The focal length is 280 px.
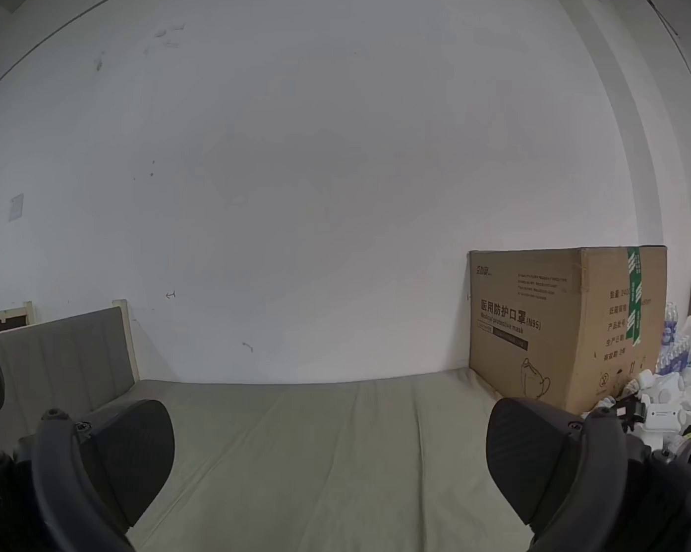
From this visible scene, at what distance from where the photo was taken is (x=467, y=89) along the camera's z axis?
1.051 meters

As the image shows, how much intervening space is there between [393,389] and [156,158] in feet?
4.577

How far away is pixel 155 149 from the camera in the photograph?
0.998m

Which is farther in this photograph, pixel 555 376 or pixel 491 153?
pixel 491 153

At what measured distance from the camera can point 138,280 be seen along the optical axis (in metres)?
1.028

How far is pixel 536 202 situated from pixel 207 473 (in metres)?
1.575

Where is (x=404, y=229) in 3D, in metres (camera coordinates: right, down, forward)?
(0.234, -0.182, 1.082)

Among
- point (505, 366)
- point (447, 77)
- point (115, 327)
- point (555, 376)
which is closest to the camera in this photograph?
point (555, 376)

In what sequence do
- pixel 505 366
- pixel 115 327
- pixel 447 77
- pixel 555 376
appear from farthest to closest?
pixel 447 77
pixel 115 327
pixel 505 366
pixel 555 376

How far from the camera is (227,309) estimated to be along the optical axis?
1.061 meters

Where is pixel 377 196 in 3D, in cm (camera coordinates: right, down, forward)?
(12.6, -30.8, 106.6)

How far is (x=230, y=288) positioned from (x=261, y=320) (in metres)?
0.180

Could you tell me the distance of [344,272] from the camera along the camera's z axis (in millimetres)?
1079

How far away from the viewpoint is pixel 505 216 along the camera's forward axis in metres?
1.095

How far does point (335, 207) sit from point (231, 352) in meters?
0.724

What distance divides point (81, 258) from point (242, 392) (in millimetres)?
1080

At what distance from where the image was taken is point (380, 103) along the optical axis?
1.041 m

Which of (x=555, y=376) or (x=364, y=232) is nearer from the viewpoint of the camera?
(x=555, y=376)

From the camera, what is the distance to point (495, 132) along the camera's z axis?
3.507 ft

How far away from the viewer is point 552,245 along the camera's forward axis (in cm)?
111.1

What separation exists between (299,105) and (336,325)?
36.31 inches

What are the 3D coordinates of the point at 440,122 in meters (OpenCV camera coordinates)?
(0.417, -0.657, 1.056)
